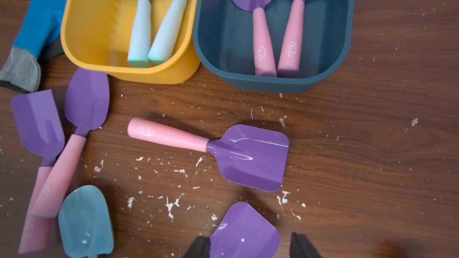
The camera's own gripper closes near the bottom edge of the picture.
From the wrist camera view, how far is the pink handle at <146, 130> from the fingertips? Around 209 mm.
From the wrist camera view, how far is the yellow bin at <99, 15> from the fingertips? Around 345 mm.
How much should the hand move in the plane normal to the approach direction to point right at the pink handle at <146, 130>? Left: 125 mm, down: 20 mm.
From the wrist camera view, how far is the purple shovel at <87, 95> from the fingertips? Around 327 mm.
